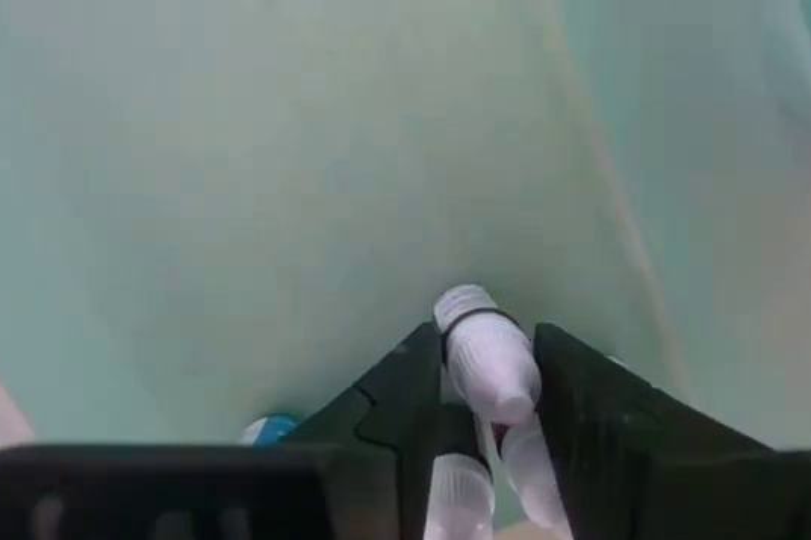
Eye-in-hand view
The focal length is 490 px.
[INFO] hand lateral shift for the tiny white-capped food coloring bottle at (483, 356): Left: 0.4 centimeters.
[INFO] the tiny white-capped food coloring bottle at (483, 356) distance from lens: 9.2 centimeters.
